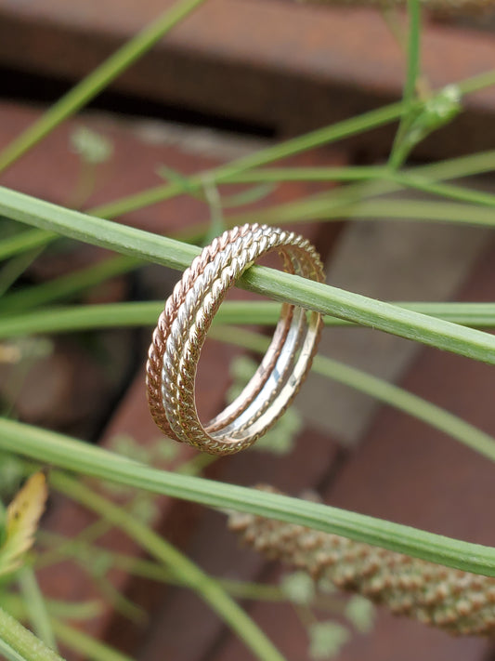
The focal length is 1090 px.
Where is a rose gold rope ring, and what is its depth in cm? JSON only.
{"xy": [197, 324], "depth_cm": 9.2}
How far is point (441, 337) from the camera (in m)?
0.081
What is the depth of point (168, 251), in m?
0.086
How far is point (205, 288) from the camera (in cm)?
9.1
